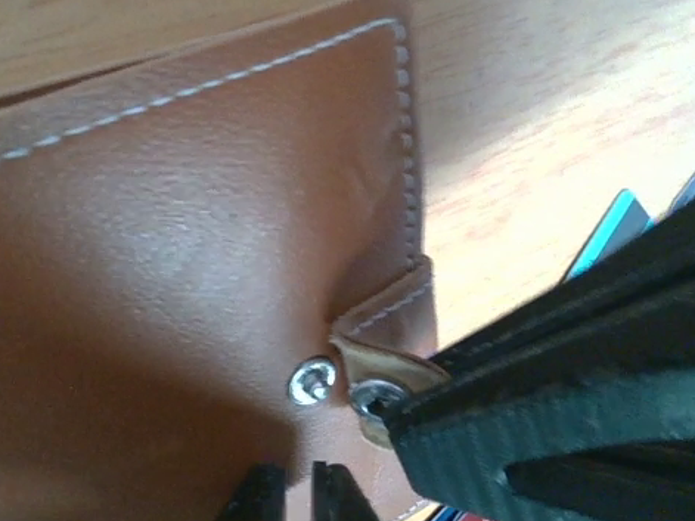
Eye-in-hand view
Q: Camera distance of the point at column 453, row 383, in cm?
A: Around 7.8 cm.
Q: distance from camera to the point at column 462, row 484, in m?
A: Estimated at 0.079 m.
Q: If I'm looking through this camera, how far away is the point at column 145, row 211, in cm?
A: It's about 6.7 cm away.
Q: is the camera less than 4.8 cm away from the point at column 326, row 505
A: no
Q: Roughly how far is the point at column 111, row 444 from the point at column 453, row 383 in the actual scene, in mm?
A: I get 47 mm.
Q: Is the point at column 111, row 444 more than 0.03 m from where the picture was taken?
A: yes
